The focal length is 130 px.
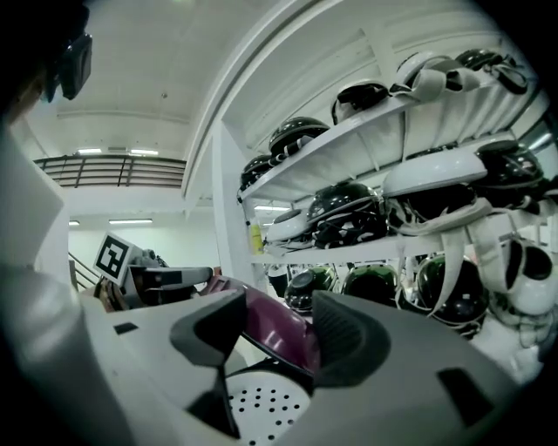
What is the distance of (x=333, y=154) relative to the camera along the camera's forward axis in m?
0.548

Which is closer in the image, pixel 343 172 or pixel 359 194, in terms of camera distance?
pixel 359 194

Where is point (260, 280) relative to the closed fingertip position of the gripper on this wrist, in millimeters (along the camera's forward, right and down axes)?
(737, -118, 324)

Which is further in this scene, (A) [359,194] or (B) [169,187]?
(B) [169,187]

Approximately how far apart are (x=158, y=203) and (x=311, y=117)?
356.0 cm

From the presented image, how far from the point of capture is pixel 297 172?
2.183 ft

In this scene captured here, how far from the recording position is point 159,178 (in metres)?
2.453

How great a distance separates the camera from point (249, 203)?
88.8 centimetres

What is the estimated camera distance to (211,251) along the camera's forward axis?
3987mm

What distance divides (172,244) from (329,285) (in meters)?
4.294

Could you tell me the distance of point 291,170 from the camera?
0.594 meters

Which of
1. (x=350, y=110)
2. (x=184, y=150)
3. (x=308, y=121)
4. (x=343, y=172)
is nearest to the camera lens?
(x=350, y=110)

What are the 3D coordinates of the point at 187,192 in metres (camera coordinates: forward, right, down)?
(2.315, -1.839, -0.654)

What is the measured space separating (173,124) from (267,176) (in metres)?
5.170

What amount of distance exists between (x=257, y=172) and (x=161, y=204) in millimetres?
3234

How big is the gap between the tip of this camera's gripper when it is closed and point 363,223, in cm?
41.5

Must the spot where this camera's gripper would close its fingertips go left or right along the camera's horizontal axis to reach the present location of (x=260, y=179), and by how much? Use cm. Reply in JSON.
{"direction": "left", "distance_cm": 9.6}

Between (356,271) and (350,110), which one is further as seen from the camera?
(356,271)

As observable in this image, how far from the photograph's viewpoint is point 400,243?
280 mm

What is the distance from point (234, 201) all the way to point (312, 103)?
4.587 ft

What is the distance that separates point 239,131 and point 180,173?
2815 mm

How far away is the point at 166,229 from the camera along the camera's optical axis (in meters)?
3.224

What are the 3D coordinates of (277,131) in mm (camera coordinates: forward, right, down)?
(526, -5, -421)

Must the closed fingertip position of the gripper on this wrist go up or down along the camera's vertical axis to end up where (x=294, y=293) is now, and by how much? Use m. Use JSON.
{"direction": "down", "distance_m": 0.381}

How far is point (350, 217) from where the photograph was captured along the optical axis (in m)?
0.405

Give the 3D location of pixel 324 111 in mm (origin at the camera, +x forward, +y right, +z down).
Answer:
(1240, 550, -1359)

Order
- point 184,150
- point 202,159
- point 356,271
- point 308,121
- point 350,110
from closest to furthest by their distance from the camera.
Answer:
point 350,110 < point 308,121 < point 356,271 < point 202,159 < point 184,150
